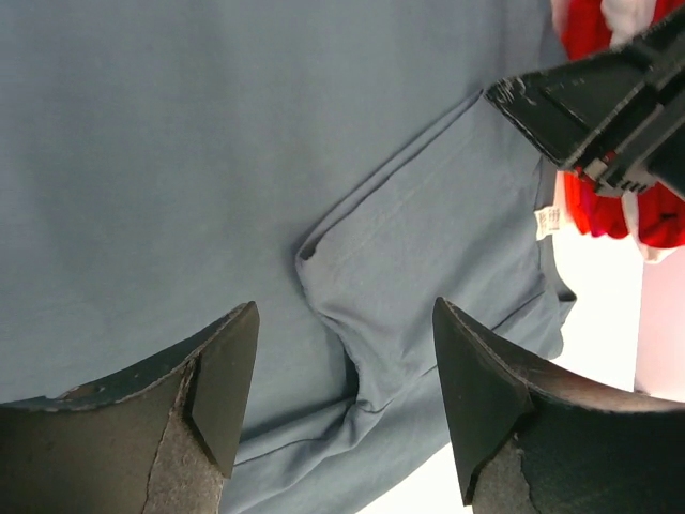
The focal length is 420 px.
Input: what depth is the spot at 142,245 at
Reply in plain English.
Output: Approximately 0.175 meters.
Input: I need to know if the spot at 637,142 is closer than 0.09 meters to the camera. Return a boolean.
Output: false
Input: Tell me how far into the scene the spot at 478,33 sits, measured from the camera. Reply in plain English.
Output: Roughly 0.289 meters from the viewpoint.
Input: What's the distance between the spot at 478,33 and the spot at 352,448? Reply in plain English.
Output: approx 0.291 meters
